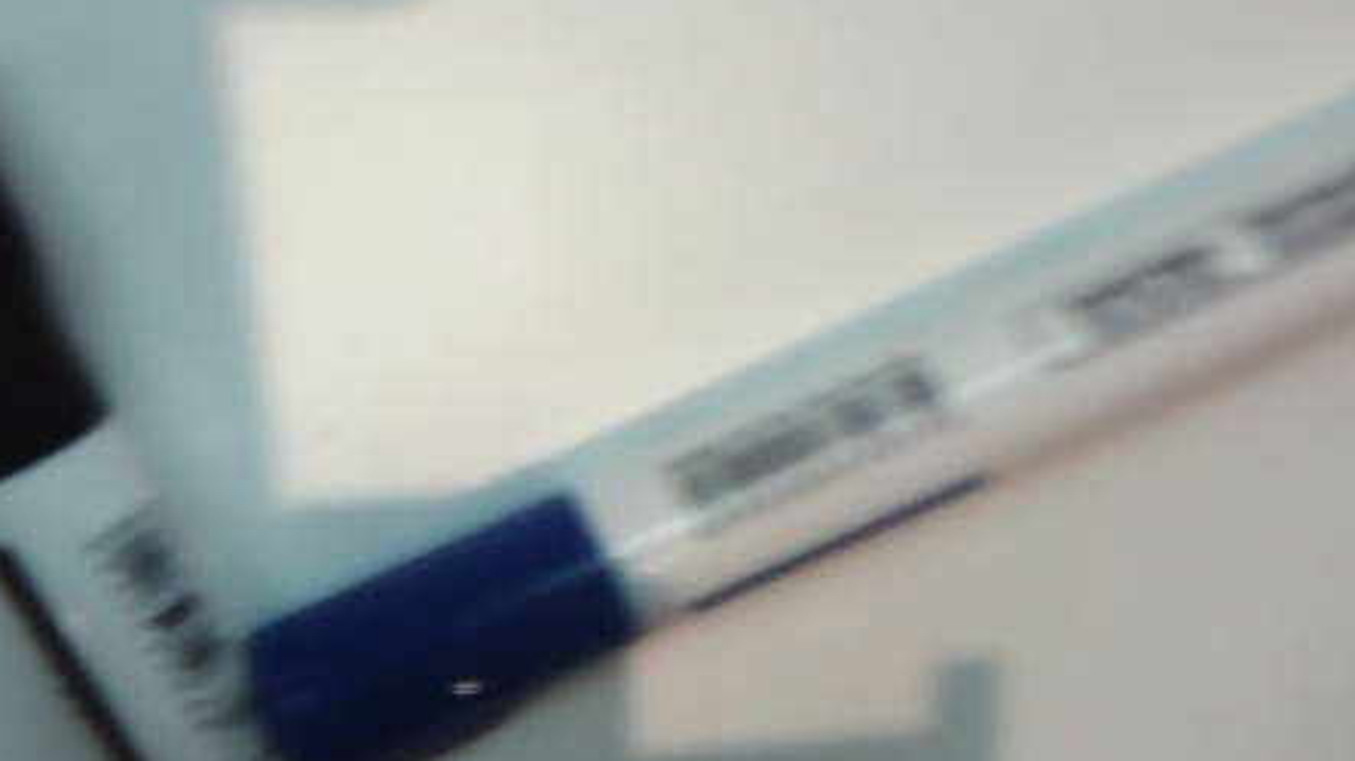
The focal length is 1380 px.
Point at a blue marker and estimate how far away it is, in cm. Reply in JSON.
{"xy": [882, 420], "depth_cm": 11.6}
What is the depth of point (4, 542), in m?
0.106
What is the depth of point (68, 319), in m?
0.118
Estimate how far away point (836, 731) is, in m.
0.140
